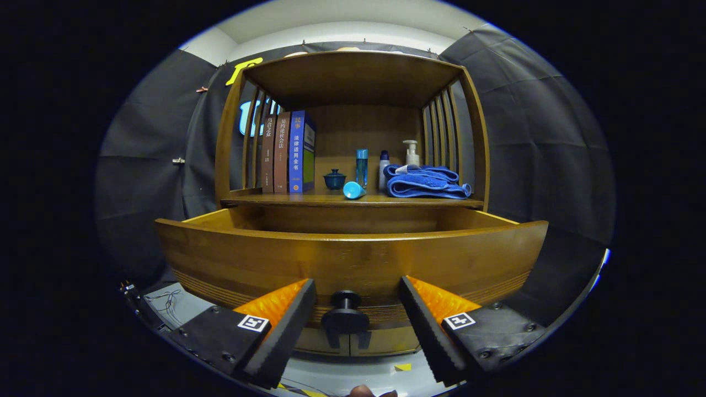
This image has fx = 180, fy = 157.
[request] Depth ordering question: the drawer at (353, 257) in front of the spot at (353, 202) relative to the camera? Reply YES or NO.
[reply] YES.
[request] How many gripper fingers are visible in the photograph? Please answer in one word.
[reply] Two
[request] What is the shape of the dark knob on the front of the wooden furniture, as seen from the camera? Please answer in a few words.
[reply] Rounded, with a flattened top.
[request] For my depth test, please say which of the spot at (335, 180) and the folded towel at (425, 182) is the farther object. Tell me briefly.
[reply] The spot at (335, 180) is the farther one.
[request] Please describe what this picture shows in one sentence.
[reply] A fisheye view shows a gripper with black and orange fingers in front of a wooden cabinet with an open drawer, above which a shelf holds books, bottles, a small dark lidded pot and a folded blue cloth.
